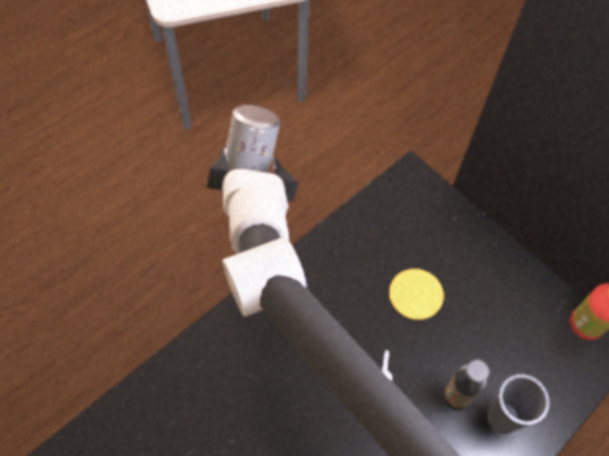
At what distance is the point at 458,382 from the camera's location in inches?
37.77

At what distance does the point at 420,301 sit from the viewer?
1.12 m

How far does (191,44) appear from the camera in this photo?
2.41 m

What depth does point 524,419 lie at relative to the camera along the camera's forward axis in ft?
3.27

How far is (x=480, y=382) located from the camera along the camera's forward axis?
0.93 m

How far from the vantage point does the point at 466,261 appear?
3.811ft

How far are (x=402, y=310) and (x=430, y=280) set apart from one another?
74 mm

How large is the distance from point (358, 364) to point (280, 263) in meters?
0.14

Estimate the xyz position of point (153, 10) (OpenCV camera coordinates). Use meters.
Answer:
(-0.384, -0.561, 1.853)

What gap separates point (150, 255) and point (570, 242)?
3.785ft

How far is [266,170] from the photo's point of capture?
1008mm

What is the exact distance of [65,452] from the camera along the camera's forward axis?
3.281ft

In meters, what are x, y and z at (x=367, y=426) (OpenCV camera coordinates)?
(0.059, 0.186, 0.636)

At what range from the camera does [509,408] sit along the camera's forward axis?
103.4 cm

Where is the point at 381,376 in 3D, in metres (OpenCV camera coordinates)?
(0.074, 0.142, 0.651)
